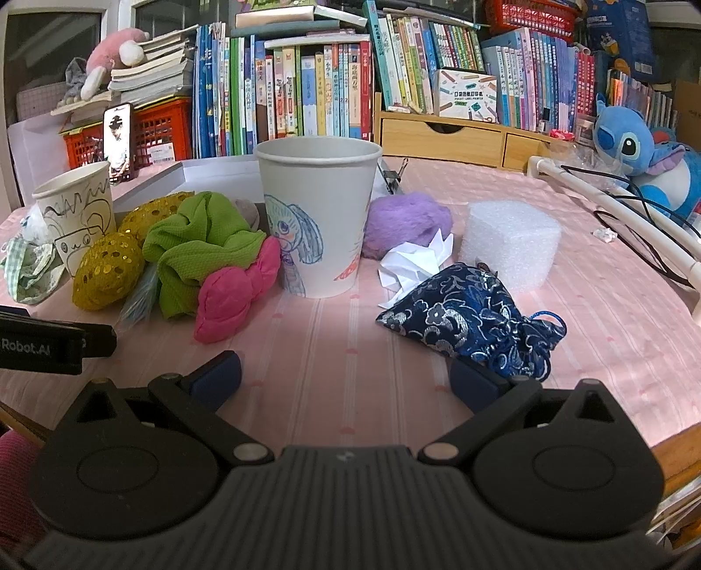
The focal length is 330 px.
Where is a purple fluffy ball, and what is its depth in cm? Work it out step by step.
Pixel: (408, 219)
Endpoints: (394, 194), (408, 242)
Span in the image = √((408 - 394)² + (242 - 194)²) = 50 px
Real span ≈ 3.3 cm
Distance = focal length × real span / span in the image = 330 × 3.3 / 50 = 21.8 cm
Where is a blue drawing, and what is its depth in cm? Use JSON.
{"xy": [309, 241], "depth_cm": 17.9}
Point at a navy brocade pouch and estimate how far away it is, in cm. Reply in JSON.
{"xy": [473, 320], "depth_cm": 14.5}
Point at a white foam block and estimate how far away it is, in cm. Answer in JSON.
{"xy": [511, 246], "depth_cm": 17.8}
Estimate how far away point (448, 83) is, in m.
0.506
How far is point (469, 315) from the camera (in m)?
0.147
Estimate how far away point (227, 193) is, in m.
0.380
